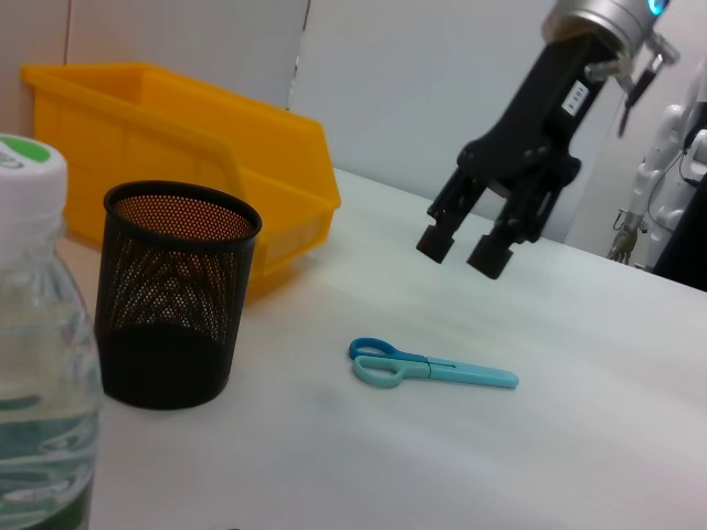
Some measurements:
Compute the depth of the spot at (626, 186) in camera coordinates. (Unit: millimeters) ~2465 mm
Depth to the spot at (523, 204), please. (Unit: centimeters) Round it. ~39 cm
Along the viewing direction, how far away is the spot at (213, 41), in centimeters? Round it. ~71 cm
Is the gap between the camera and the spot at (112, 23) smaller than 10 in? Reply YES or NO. NO
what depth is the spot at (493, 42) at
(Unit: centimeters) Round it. ~82 cm
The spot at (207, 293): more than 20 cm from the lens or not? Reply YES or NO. YES
